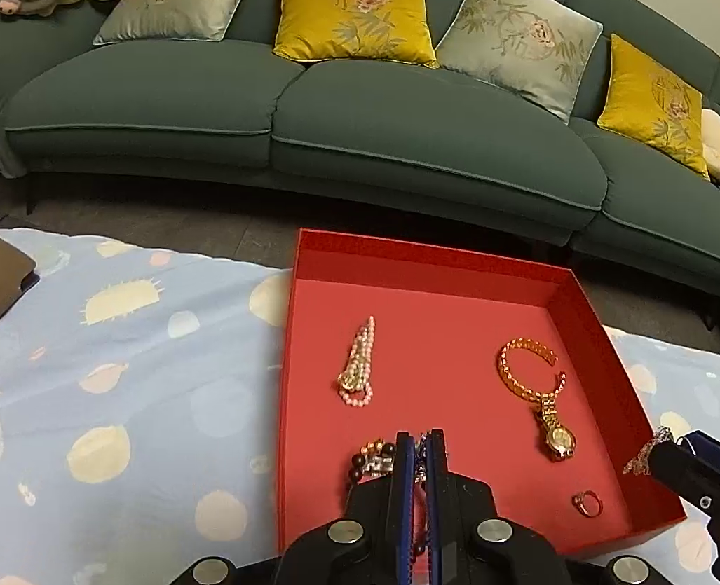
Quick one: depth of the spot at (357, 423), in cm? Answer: Approximately 26.7cm
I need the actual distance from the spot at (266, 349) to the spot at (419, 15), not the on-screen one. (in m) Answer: Approximately 1.101m
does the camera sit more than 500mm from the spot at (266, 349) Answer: No
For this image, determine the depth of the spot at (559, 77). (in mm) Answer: Approximately 1009mm
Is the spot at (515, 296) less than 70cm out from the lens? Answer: Yes
